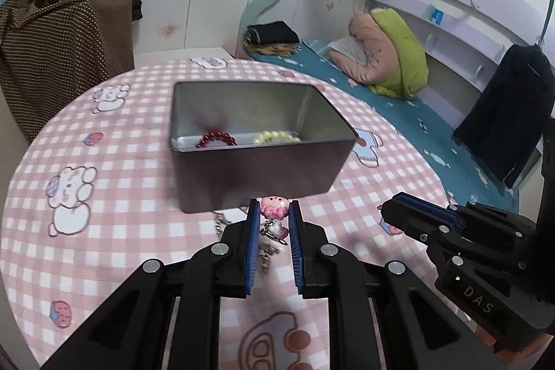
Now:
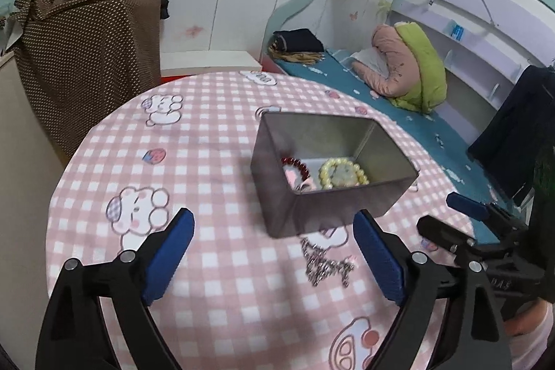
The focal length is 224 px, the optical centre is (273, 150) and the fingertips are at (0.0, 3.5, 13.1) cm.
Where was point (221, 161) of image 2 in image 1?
[150, 139]
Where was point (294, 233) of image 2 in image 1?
[209, 208]
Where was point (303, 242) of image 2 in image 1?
[217, 219]
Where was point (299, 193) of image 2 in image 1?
[184, 151]
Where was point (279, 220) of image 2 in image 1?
[186, 191]
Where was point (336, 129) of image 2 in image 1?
[270, 99]
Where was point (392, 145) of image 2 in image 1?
[331, 110]
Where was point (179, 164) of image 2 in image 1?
[111, 144]
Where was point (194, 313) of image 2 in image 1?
[97, 282]
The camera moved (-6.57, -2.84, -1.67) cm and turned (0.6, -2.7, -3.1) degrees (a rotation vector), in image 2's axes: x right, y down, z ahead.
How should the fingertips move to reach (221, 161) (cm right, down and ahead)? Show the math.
Same point in image 1: (150, 139)
Lens distortion: too large to triangulate
Depth ≈ 23.7 cm
Right of the camera = (x - centre x) * depth / focal length = (221 - 273) * 23.7 / 224 = -5.5 cm
Down from the camera = (y - centre y) * depth / focal length = (161 - 150) * 23.7 / 224 = 1.2 cm
Offset = (right, down, depth) - fingertips = (-5.5, 1.2, 23.7) - (0.0, 3.5, 13.1) = (-5.5, -2.3, 10.6) cm
Between the fingers? no
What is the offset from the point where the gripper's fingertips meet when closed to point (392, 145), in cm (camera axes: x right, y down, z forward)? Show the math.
Same point in image 1: (331, 110)
Lens distortion: too large to triangulate
Depth ≈ 22.0 cm
Right of the camera ≈ 13.0 cm
Down from the camera ≈ -0.5 cm
Offset = (right, down, depth) - fingertips = (13.0, -0.5, 22.0) - (0.0, 3.5, 13.1) = (13.0, -4.0, 8.9) cm
Between the fingers? no
